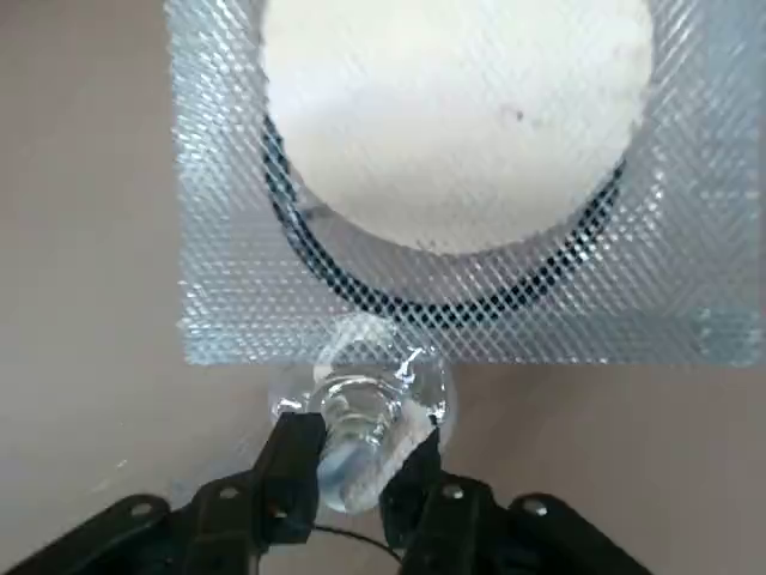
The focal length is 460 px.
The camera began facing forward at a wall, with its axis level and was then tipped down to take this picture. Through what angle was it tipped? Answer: approx. 83 degrees
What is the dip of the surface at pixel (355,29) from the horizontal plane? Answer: approx. 1 degree
